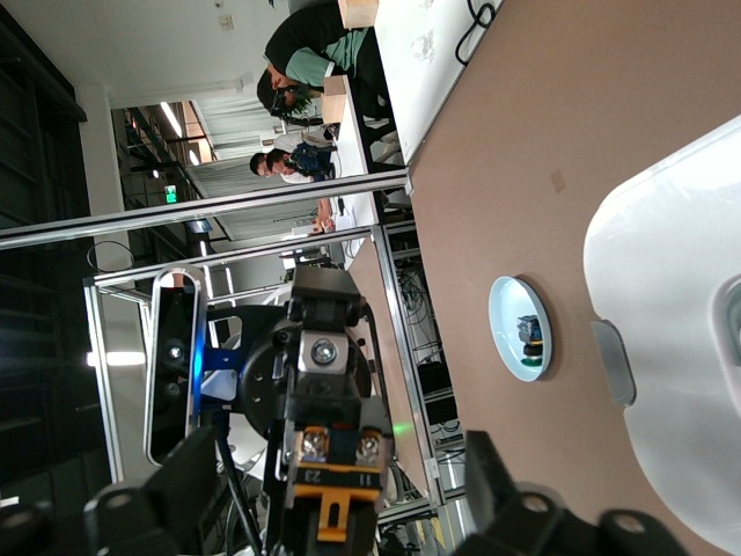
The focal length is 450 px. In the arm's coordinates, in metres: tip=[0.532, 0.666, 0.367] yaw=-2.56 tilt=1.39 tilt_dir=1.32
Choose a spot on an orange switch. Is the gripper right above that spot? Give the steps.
Orange switch: at (336, 475)
Going straight down, the gripper lands: right of the picture
Error right in the picture ~ 0.001 m
Error up in the picture ~ -0.028 m
Picture right, in the arm's axes = (cos(yaw), sin(yaw)) = (cos(-2.56), sin(-2.56)) = (-0.836, -0.549)
Picture up, in the arm's axes = (-sin(yaw), cos(yaw)) = (0.549, -0.836)
Move = error right * picture right + error up * picture up = 0.001 * (-0.836, -0.549) + (-0.028) * (0.549, -0.836) = (-0.016, 0.023) m
New position = tip + move = (0.532, 0.666) + (-0.016, 0.023) = (0.516, 0.689) m
Length of the move = sqrt((-0.016)**2 + 0.023**2) = 0.028 m
Lined up (within 0.02 m)? 0.028 >= 0.02, so no
